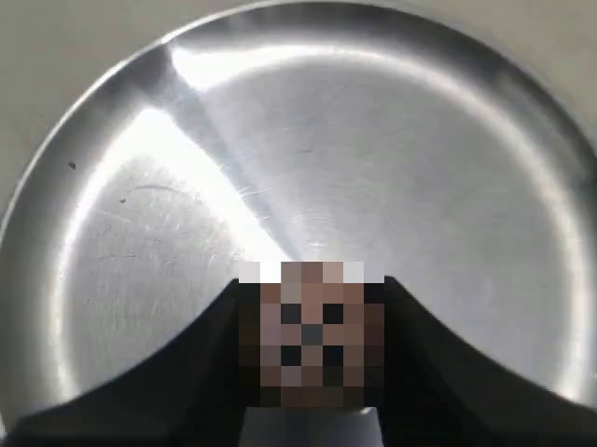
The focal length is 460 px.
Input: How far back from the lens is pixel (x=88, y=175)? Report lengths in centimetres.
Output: 20 centimeters
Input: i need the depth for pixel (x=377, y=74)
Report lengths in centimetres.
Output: 22 centimeters
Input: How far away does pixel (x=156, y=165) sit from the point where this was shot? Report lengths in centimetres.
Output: 21 centimeters
